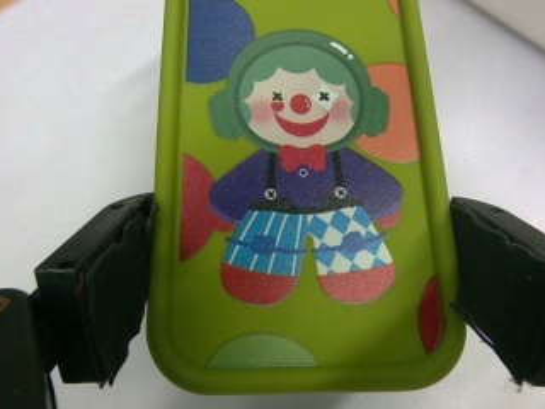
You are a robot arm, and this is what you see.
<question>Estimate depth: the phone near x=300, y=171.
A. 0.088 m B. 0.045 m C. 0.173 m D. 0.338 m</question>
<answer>A.</answer>
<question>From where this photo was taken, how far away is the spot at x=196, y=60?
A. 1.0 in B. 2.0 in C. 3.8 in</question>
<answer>C.</answer>
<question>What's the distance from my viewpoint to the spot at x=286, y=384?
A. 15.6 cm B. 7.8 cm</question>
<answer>B.</answer>
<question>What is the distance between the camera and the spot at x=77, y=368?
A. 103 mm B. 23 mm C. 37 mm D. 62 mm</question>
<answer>D.</answer>
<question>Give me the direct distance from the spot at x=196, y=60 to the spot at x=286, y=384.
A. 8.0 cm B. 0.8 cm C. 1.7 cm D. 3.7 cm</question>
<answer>A.</answer>
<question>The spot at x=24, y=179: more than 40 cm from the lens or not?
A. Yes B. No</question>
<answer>B.</answer>
